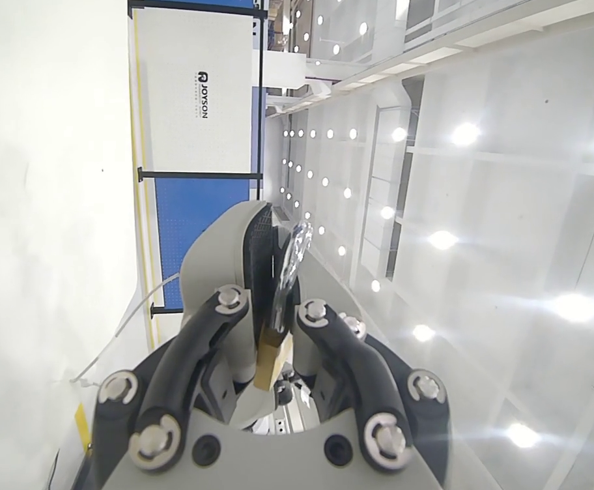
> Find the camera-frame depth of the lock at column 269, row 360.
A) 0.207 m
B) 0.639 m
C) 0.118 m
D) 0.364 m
C) 0.118 m
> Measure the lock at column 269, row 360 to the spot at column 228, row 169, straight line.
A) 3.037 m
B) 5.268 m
A) 3.037 m
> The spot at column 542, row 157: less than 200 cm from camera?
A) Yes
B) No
B) No
